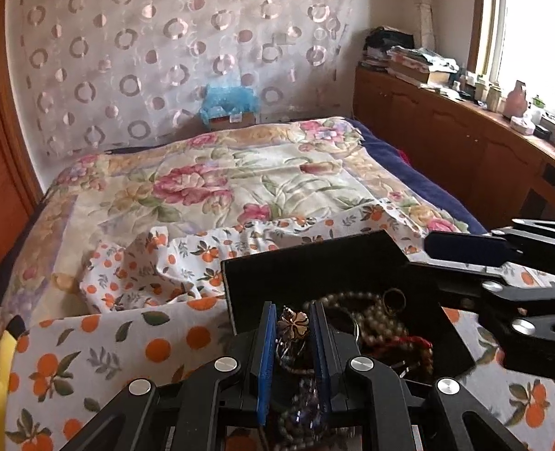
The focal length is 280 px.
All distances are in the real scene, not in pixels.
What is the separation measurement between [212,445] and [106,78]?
1.962 metres

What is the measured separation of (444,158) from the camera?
4.399 ft

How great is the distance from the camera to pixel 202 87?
5.476ft

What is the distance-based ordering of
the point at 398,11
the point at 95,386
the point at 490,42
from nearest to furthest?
the point at 95,386 < the point at 490,42 < the point at 398,11

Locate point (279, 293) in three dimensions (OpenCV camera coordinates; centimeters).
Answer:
(0.1, 5.0, 20.6)

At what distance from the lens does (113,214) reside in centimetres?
80.4

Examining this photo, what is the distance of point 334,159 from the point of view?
106.1 cm

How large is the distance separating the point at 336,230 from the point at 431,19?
6.094 feet

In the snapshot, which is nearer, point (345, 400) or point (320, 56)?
point (345, 400)

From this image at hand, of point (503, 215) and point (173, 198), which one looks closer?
point (173, 198)

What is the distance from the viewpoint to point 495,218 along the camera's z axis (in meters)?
1.081

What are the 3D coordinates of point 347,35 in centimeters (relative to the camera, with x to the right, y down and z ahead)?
(48.3, -138.8, 165.9)

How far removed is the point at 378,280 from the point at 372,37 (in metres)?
2.116

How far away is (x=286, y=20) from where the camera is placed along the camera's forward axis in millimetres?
1505

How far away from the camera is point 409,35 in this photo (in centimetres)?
152.8

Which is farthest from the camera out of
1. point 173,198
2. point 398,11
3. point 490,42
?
point 398,11

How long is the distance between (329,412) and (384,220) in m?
0.616

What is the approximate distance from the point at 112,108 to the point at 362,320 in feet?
6.330

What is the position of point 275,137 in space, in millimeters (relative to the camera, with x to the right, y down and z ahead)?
(-10, -382, 1184)

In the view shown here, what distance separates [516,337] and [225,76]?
197.2 centimetres

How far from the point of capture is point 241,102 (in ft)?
5.628

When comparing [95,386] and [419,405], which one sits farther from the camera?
[95,386]

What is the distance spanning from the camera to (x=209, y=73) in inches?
64.25
